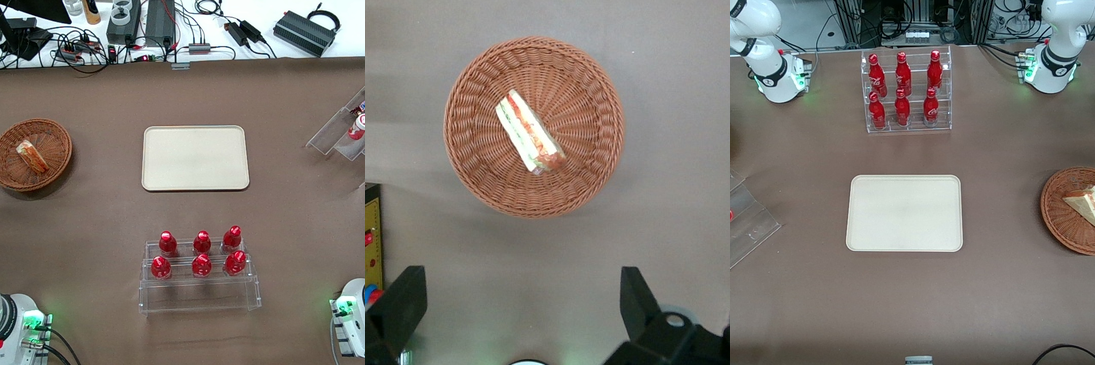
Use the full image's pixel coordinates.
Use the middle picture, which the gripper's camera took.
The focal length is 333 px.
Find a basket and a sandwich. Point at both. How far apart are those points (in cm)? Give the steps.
Basket: at (480, 178), depth ≈ 57.9 cm
Sandwich: at (528, 133), depth ≈ 49.7 cm
Gap across the image ≈ 11.4 cm
Depth gap = 57.9 − 49.7 = 8.2 cm
Straight-line distance = √(gap across the image² + depth gap²) = √(11.4² + 8.2²) = 14.0 cm
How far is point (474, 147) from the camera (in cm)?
58.8
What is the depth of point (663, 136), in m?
0.59
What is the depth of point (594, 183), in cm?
56.1
